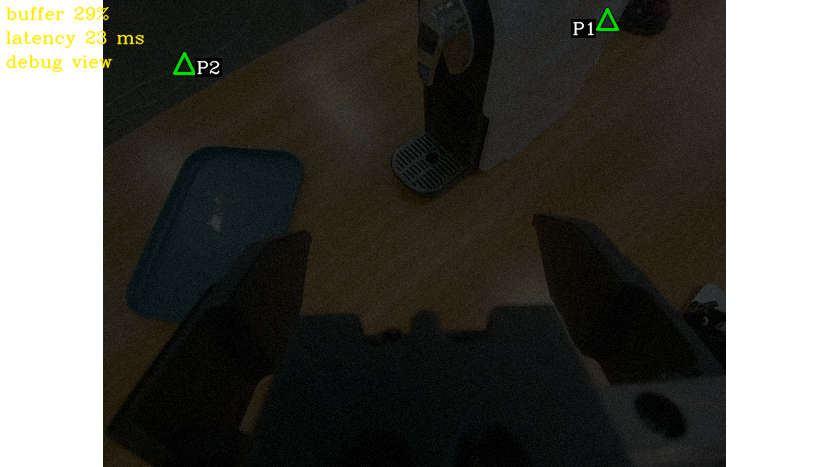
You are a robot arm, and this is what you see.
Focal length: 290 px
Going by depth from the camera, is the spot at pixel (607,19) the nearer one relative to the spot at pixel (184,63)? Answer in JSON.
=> {"value": true}
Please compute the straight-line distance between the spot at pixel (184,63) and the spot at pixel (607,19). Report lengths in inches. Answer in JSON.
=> {"value_in": 86.1}
